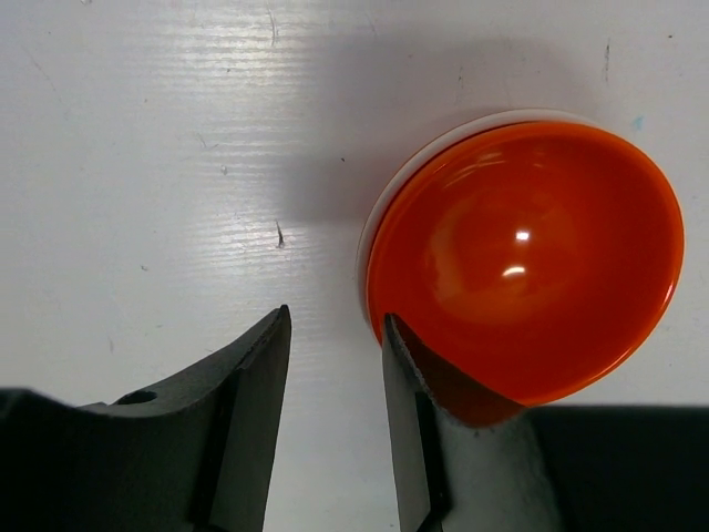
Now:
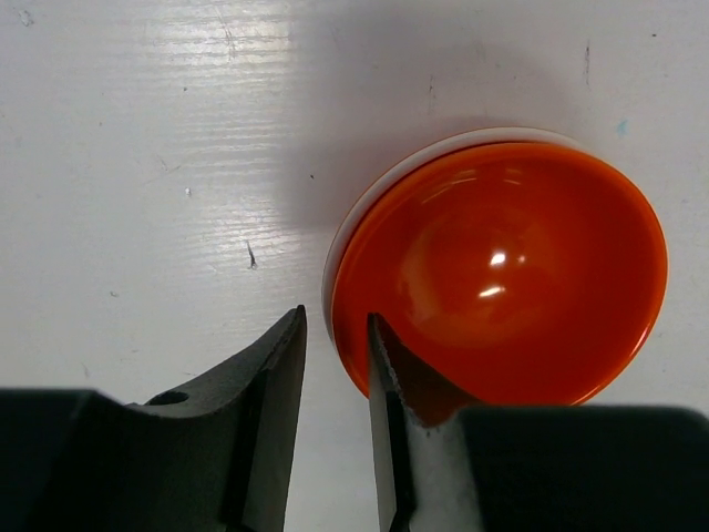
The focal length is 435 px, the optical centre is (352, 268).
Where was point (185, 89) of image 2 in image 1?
[228, 70]
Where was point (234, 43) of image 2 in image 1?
[278, 29]
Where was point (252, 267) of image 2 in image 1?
[279, 246]
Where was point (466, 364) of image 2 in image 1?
[487, 342]
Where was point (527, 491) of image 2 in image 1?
on the gripper
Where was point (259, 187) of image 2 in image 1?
[292, 168]
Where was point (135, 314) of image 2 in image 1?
[163, 289]
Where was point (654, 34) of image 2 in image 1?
[670, 36]
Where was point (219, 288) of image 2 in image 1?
[247, 266]
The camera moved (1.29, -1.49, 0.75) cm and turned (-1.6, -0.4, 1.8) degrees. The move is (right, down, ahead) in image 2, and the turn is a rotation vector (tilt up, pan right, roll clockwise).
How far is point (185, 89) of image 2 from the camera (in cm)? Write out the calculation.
In image 1: (228, 70)
Lens distortion: small
Without the rotation = (228, 70) rotated by (1.6, 0.4, -1.8) degrees = (223, 60)
Shift in x = 223 - 185 = 38 px
Pixels from centre = 223 - 352 = -129 px
Depth = (focal length · move right - pixels from centre · move ahead) / shift = (435 · 1.29 - (-129) · 0.75) / 38 = (561.15 - (-96.75)) / 38 = 657.9 / 38 = 17.3 cm
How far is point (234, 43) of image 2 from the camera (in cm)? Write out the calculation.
In image 1: (278, 29)
Lens distortion: small
Without the rotation = (278, 29) rotated by (1.6, 0.4, -1.8) degrees = (272, 16)
Shift in x = 272 - 234 = 38 px
Pixels from centre = 272 - 352 = -80 px
Depth = (focal length · move right - pixels from centre · move ahead) / shift = (435 · 1.29 - (-80) · 0.75) / 38 = (561.15 - (-60)) / 38 = 621.15 / 38 = 16.3 cm
